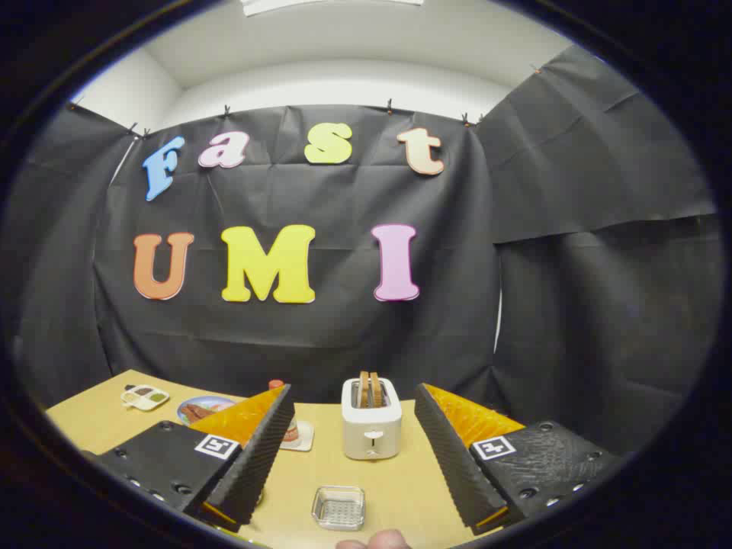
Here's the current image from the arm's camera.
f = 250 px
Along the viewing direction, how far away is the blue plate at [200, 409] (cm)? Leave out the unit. 46.4
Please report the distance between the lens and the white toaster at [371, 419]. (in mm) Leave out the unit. 374
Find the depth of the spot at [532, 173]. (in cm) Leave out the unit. 72.2
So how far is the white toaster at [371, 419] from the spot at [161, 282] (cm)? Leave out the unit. 91.3
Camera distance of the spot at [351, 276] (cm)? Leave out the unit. 86.5
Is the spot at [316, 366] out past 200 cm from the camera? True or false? False.
